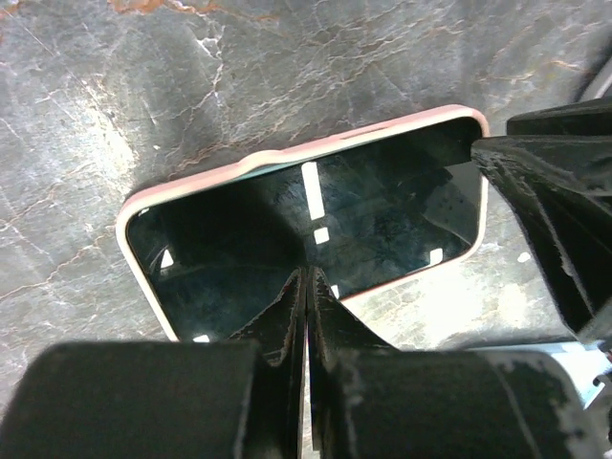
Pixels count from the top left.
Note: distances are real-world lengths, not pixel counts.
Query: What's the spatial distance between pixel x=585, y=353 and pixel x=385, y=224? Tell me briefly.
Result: 22.9 cm
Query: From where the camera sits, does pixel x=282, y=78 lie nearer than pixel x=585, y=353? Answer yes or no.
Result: Yes
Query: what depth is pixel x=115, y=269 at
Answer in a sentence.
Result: That's 14.8 cm.
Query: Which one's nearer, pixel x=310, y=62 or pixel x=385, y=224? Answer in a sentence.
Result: It's pixel x=310, y=62.
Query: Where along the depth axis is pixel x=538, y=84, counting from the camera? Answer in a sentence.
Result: It's 16.4 cm away.
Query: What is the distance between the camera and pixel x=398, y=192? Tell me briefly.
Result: Around 15.5 cm.
